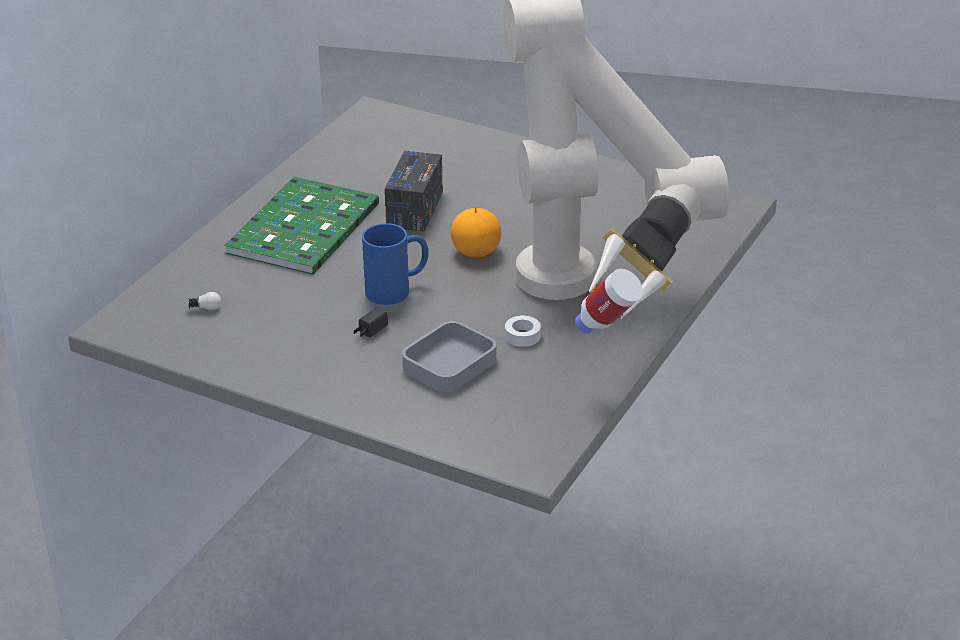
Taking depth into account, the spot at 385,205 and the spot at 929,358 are 1.5 metres apart.
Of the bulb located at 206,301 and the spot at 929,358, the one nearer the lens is the bulb located at 206,301.
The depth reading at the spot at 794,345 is 3.9 metres.
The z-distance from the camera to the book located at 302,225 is 2.9 metres.
